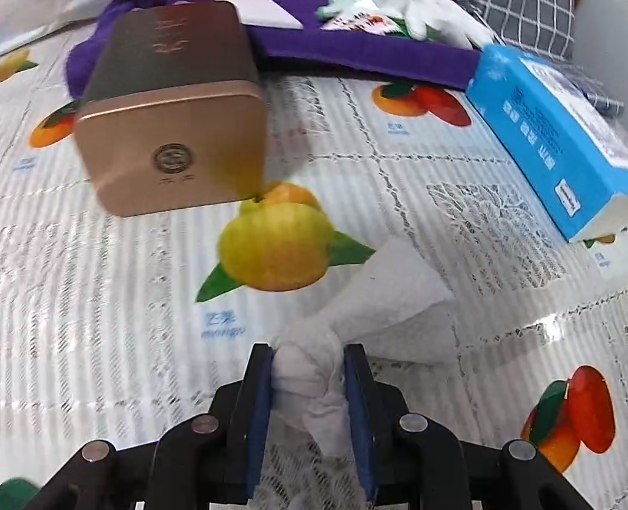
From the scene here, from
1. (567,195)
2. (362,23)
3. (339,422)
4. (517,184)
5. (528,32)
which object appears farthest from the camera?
(528,32)

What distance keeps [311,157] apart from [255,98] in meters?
0.073

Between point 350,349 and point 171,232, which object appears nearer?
point 350,349

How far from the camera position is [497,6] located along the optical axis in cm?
34.2

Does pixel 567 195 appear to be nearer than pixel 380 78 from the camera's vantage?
Yes

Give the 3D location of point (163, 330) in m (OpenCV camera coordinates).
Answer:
(-0.061, 0.030, 0.135)

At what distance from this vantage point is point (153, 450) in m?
0.070

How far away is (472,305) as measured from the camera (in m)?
0.163

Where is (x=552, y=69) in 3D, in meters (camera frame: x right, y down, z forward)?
(0.205, -0.160, 0.230)

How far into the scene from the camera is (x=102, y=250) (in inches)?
5.89

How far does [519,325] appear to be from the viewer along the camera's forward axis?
16.1 centimetres

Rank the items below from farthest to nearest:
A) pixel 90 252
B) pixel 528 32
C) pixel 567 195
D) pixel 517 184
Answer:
pixel 528 32, pixel 517 184, pixel 567 195, pixel 90 252

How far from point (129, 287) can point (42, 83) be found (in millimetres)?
230

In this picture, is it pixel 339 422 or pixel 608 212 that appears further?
pixel 608 212

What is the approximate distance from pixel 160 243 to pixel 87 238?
0.040 metres

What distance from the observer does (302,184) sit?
188mm

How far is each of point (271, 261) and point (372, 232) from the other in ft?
0.174

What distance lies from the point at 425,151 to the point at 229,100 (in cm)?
14.0

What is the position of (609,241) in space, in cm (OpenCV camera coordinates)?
(22.9, -1.2, 21.2)

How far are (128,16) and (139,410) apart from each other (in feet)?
0.703

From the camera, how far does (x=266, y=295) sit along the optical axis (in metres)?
0.151

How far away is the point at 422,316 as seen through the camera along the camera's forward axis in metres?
0.122

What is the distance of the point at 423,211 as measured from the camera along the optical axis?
19.1 cm
